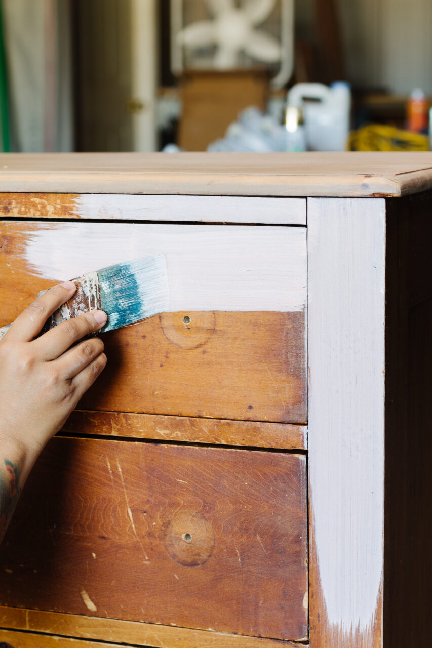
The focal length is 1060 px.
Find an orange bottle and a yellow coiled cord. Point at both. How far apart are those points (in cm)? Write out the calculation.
Orange bottle: pixel (418, 112), depth ~ 318.3 cm
Yellow coiled cord: pixel (386, 139), depth ~ 283.9 cm
Difference across the image ~ 20.5 cm
Depth difference = 318.3 - 283.9 = 34.4 cm
Straight-line distance = sqrt(difference across the image**2 + depth difference**2) = sqrt(20.5**2 + 34.4**2) = 40.0 cm
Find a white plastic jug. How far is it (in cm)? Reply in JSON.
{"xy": [323, 113], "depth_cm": 309.2}
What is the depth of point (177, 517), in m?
1.246
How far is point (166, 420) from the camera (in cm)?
124.1
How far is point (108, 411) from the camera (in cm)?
125.6
